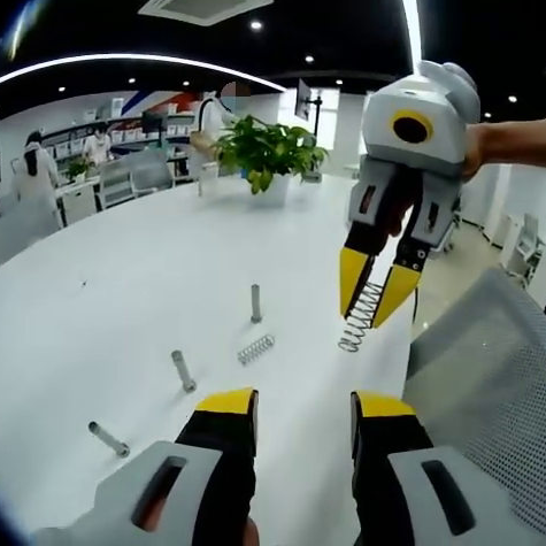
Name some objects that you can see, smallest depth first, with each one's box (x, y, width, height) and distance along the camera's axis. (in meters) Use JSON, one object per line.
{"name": "metal bolt", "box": [171, 351, 26, 41], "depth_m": 0.221}
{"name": "metal bolt", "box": [251, 284, 12, 40], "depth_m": 0.337}
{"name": "green potted plant", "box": [214, 115, 114, 88], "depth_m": 0.696}
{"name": "black monitor", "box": [294, 79, 18, 42], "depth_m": 1.700}
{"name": "gray office chair", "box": [125, 148, 49, 49], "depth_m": 1.771}
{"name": "gray office chair", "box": [99, 156, 35, 54], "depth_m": 2.004}
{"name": "white cabinet", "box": [500, 217, 26, 57], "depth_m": 2.405}

